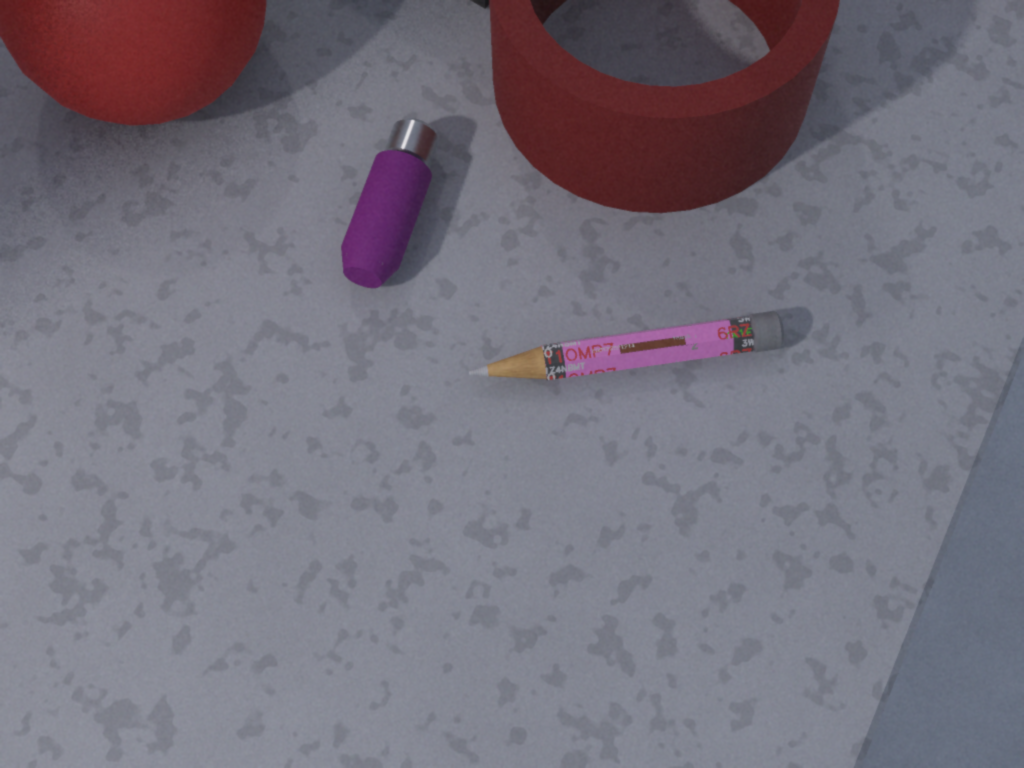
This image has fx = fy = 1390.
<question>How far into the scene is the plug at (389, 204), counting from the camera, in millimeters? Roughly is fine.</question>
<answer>385 millimeters</answer>
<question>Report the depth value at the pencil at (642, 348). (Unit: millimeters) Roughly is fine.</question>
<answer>374 millimeters</answer>
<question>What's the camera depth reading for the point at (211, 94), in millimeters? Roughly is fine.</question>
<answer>392 millimeters</answer>
